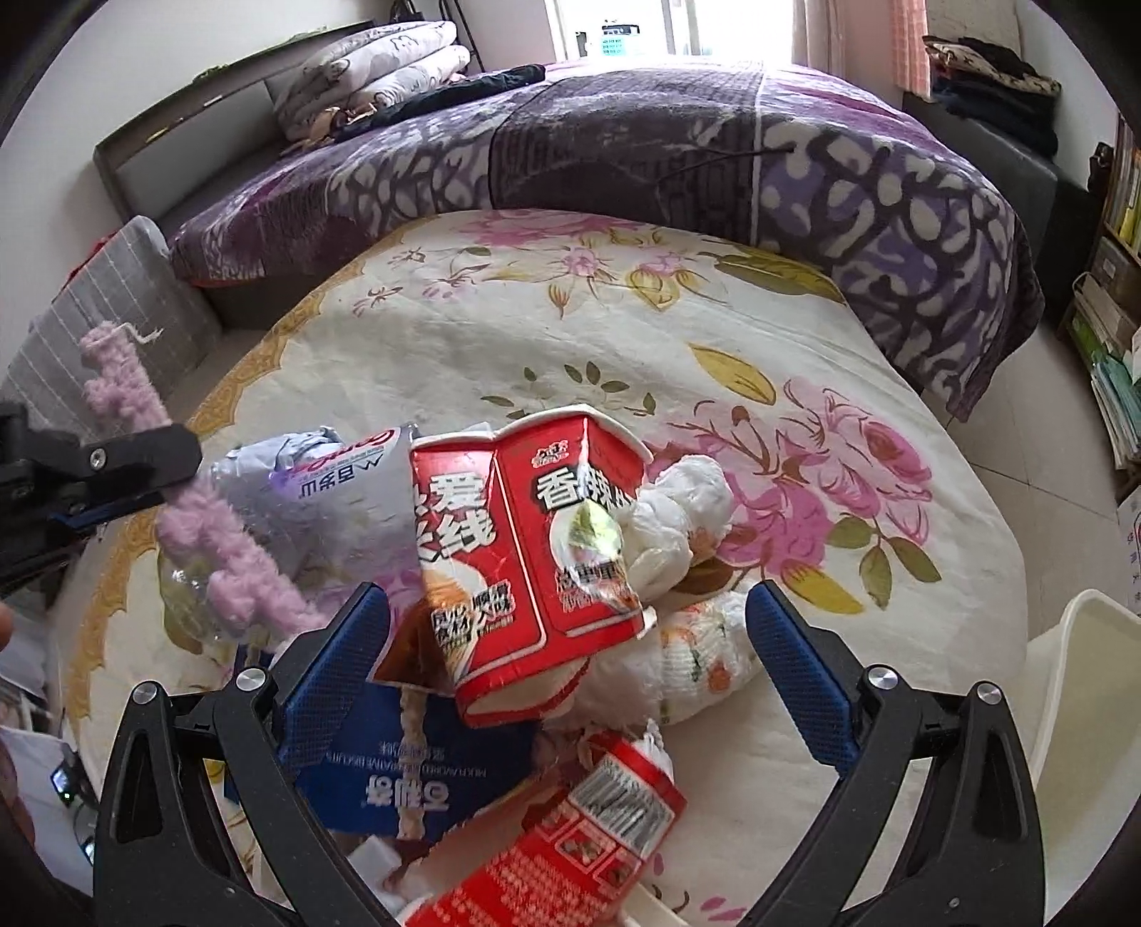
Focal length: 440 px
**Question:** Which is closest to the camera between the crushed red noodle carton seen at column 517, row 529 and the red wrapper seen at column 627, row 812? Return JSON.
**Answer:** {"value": "red wrapper"}

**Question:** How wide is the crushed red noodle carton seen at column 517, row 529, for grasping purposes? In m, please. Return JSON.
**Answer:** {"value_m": 0.050}

